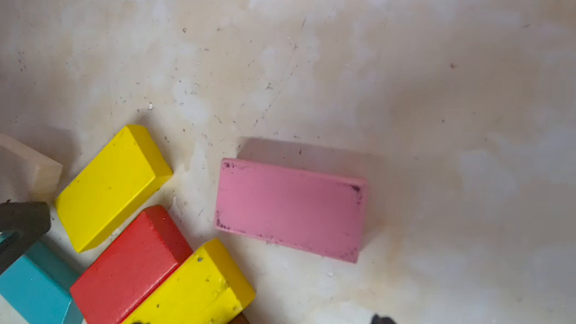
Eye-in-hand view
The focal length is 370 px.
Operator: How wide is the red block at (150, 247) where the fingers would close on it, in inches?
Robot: 1.2in.
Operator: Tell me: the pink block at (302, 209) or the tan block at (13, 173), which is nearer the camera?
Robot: The pink block.
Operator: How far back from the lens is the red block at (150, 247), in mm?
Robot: 171mm.
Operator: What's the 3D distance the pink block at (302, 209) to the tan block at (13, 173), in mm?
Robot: 160mm.
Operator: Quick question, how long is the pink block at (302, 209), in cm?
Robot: 6.2cm.
